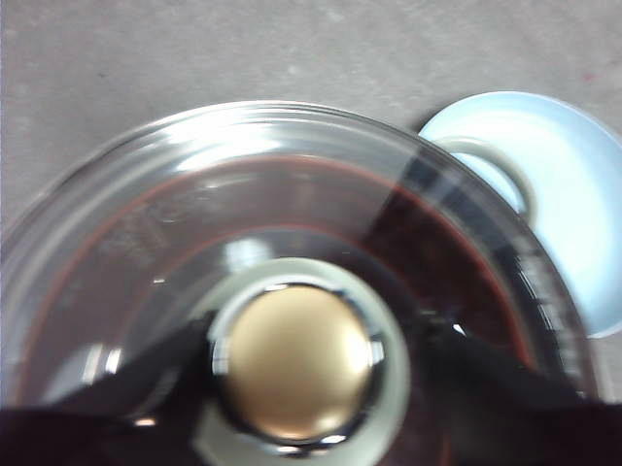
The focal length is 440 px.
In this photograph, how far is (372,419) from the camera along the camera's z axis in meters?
0.12

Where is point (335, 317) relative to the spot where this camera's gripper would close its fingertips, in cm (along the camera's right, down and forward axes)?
(0.5, -0.5, -1.8)

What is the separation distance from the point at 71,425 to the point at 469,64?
1.394ft

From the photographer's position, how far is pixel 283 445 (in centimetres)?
10.4

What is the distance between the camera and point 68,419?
6.5 cm

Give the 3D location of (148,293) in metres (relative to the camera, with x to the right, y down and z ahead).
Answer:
(-0.074, 0.026, 0.193)

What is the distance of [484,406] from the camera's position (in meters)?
0.09

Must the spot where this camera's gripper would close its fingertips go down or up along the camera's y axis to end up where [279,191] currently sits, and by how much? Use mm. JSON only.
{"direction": "up", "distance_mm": 47}

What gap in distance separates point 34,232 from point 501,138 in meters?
0.34

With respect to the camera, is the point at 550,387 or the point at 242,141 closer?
the point at 550,387

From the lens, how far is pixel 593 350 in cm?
17.7

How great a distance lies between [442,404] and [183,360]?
0.07 metres

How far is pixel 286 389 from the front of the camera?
0.348 ft

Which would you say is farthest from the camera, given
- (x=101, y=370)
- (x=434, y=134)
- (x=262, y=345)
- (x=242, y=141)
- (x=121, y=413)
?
(x=434, y=134)

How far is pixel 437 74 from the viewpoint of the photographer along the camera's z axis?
0.40 m

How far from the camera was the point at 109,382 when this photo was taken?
0.09m

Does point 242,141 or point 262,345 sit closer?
point 262,345

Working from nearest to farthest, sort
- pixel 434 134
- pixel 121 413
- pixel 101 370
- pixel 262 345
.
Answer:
pixel 121 413 < pixel 262 345 < pixel 101 370 < pixel 434 134

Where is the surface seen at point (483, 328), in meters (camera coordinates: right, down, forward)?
(0.071, 0.041, 0.191)

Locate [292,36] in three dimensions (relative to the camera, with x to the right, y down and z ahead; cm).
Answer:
(-2.4, -17.9, 40.1)

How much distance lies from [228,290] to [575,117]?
0.36 metres

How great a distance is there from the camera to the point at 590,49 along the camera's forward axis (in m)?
0.42

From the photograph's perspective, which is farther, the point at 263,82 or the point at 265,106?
the point at 263,82

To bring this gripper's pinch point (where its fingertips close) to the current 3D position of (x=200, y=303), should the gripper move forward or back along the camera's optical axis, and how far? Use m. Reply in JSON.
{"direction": "forward", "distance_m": 0.064}

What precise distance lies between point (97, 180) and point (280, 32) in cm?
27.7

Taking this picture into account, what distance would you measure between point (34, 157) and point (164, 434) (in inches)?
12.57

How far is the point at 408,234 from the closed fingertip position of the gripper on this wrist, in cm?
8.7
